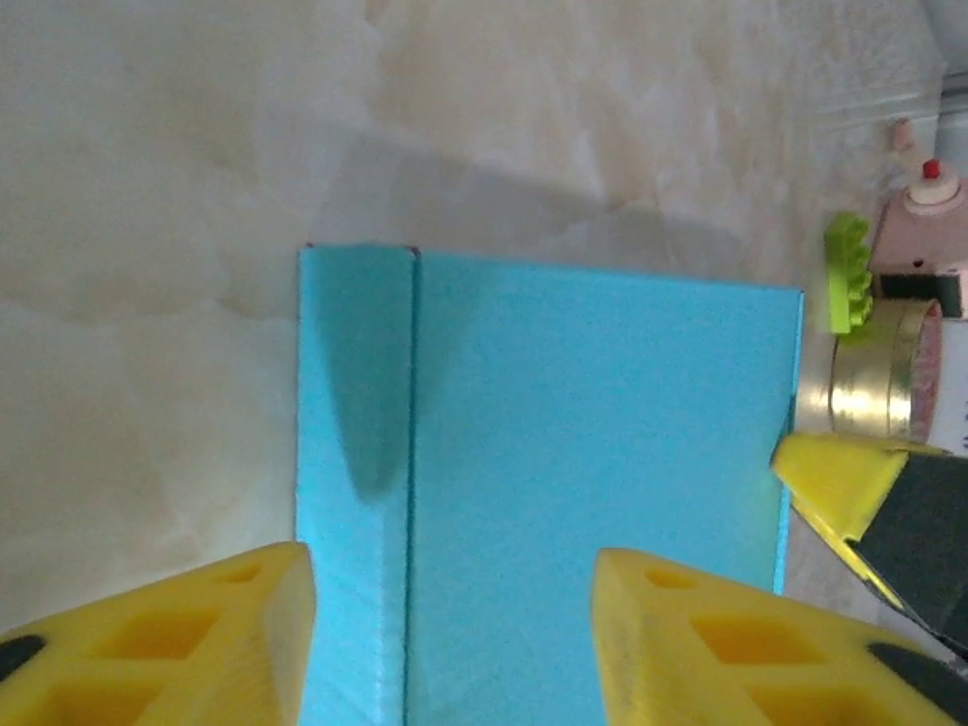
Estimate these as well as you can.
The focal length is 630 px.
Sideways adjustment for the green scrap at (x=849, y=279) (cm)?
22.4 cm right
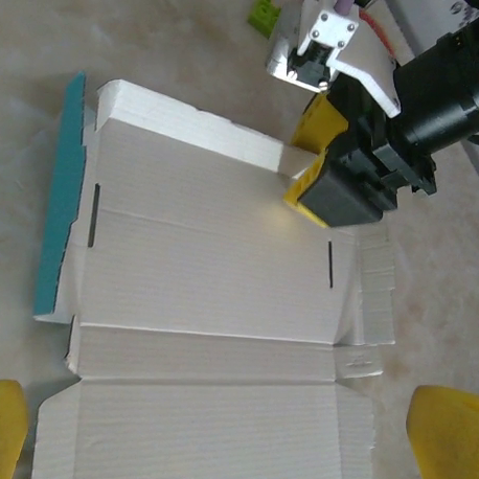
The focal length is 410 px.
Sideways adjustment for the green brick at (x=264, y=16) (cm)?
4.2 cm right
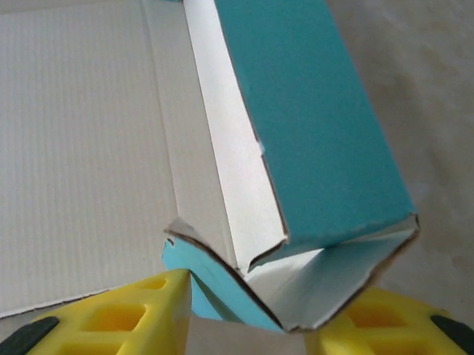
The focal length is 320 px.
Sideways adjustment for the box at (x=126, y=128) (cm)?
7.3 cm left
